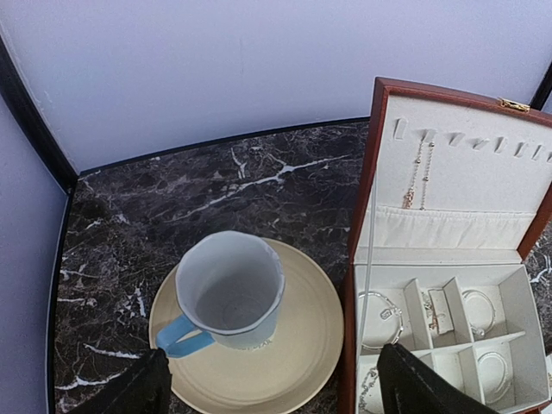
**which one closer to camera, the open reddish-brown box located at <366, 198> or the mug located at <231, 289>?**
the open reddish-brown box

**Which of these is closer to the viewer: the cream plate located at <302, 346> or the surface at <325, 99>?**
the cream plate located at <302, 346>

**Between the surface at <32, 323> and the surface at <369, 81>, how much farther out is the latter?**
~17.5 cm

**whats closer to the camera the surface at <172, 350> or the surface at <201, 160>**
the surface at <172, 350>

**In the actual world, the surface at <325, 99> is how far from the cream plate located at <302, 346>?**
~39.7 cm

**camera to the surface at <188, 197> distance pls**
~41.1 cm

